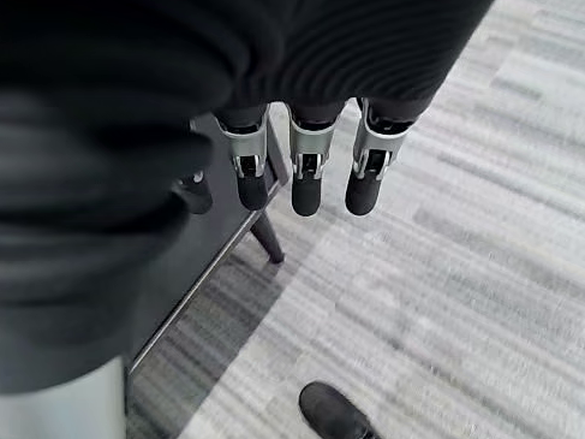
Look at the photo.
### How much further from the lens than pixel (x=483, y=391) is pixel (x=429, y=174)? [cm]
About 16.5 centimetres further away.

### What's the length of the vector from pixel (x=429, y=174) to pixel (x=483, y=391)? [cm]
They're about 36.0 centimetres apart.

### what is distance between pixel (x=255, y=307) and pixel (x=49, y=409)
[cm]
About 58.9 centimetres.

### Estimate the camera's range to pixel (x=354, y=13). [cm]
I'd estimate 7.2 centimetres.

